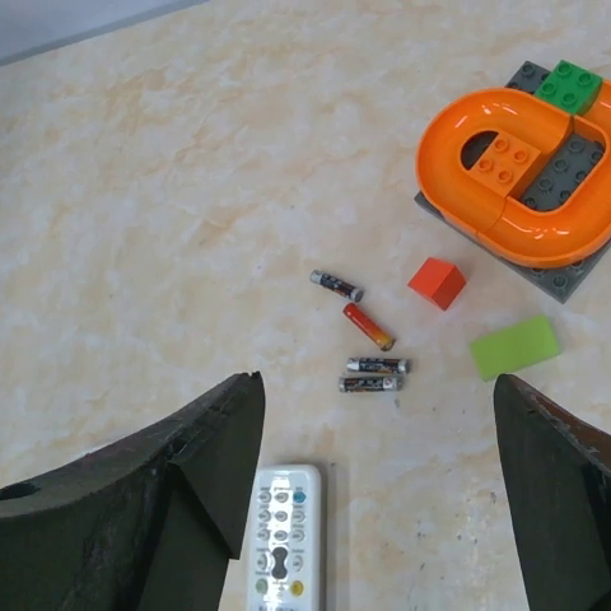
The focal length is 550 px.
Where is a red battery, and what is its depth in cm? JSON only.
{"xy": [353, 312], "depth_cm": 38.4}
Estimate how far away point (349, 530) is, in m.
0.354
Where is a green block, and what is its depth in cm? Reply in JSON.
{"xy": [517, 346], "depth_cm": 33.4}
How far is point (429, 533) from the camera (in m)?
0.336
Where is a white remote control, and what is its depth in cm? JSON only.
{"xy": [285, 503], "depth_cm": 35.0}
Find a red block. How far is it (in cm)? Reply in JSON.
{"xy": [438, 280], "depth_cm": 34.7}
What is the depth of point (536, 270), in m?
0.347
